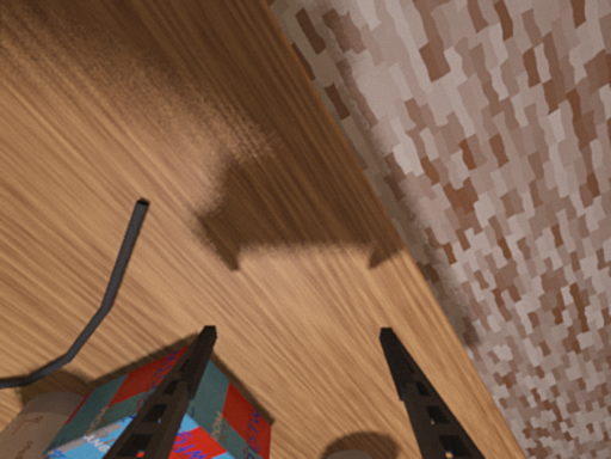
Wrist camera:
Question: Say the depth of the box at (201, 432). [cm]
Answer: 15.7

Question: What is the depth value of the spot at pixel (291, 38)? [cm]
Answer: 74.7

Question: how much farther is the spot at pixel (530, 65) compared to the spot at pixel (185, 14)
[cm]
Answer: 68.7

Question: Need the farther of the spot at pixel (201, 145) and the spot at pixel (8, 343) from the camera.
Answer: spot at pixel (8, 343)

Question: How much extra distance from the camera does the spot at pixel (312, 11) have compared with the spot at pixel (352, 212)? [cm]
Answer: 57.1

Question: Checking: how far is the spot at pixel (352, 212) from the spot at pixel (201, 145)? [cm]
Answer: 8.9

